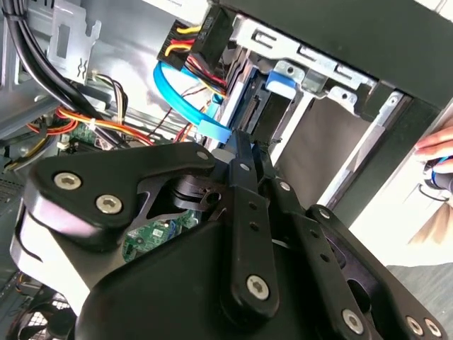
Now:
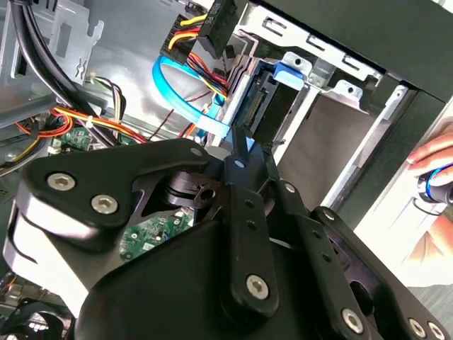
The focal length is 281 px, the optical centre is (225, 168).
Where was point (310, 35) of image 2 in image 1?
[301, 46]
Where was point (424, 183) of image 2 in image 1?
[430, 170]
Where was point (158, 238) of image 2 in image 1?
[166, 225]
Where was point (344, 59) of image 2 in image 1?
[336, 69]
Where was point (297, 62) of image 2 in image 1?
[289, 70]
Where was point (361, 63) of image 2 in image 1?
[354, 72]
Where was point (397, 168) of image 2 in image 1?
[390, 173]
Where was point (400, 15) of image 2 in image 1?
[394, 23]
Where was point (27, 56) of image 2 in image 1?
[28, 68]
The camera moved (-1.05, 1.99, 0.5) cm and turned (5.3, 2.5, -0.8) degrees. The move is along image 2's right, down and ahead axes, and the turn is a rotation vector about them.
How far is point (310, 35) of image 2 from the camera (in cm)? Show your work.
In image 1: (301, 46)
Lens distortion: small
Without the rotation = (301, 46) rotated by (-5.3, -2.5, 0.8) degrees = (287, 78)
Disparity in y = 78 − 35 = 43 px
Pixels from centre = 78 − 168 = -90 px
Depth = (focal length × move down − pixels from centre × move ahead) / disparity = (281 × 1.99 − (-90) × 0.5) / 43 = (559.19 − (-45)) / 43 = 604.19 / 43 = 14.1 cm
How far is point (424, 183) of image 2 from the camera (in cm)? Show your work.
In image 1: (430, 170)
Lens distortion: small
Without the rotation = (430, 170) rotated by (-5.3, -2.5, 0.8) degrees = (413, 198)
Disparity in y = 198 − 183 = 15 px
Pixels from centre = 198 − 168 = 30 px
Depth = (focal length × move down − pixels from centre × move ahead) / disparity = (281 × 1.99 − 30 × 0.5) / 15 = (559.19 − 15) / 15 = 544.19 / 15 = 36.3 cm
